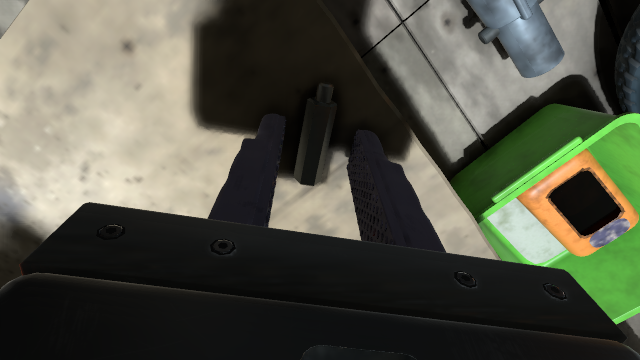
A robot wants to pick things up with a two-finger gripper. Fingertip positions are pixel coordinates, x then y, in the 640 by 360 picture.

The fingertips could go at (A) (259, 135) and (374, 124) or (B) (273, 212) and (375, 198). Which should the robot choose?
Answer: A

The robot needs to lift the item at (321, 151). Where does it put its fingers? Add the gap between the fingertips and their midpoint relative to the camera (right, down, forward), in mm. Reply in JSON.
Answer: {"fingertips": [[281, 125], [350, 138]], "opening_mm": 38, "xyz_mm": [-2, -26, 191]}

